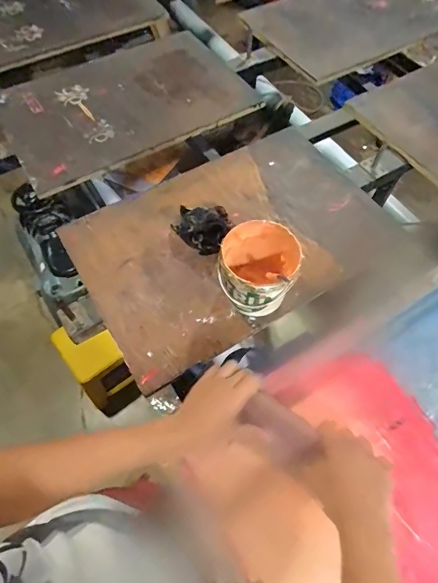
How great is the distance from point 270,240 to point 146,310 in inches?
10.40

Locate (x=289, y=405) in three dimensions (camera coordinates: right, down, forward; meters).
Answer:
(0.111, 0.181, 0.604)

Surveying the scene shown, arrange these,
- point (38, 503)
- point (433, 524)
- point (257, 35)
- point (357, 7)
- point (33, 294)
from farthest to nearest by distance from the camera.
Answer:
point (33, 294)
point (357, 7)
point (257, 35)
point (433, 524)
point (38, 503)

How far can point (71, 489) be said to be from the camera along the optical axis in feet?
1.311

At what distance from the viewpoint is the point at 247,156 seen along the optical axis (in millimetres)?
874

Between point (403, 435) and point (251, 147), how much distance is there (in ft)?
2.192

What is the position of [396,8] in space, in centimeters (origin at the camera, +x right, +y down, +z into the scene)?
(59.5, -95.0, 127.9)

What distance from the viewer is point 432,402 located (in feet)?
2.005

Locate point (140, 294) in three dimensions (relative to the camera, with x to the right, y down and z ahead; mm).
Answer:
(-146, 5, 709)

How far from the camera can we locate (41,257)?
64.98 inches

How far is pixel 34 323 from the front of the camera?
1718mm

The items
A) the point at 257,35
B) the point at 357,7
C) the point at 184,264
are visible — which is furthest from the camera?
the point at 357,7

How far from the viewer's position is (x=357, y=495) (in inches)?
16.15

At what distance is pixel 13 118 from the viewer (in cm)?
102.0

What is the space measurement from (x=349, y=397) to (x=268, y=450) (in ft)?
0.573

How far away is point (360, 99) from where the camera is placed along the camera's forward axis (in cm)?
104.7

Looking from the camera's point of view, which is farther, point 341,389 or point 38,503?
point 341,389

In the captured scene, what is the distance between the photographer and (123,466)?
1.405 ft

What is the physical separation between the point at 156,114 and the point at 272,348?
0.689 m

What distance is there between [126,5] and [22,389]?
59.17 inches

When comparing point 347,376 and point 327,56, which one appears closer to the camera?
point 347,376

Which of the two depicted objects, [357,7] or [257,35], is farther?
[357,7]

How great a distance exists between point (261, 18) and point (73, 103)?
655mm
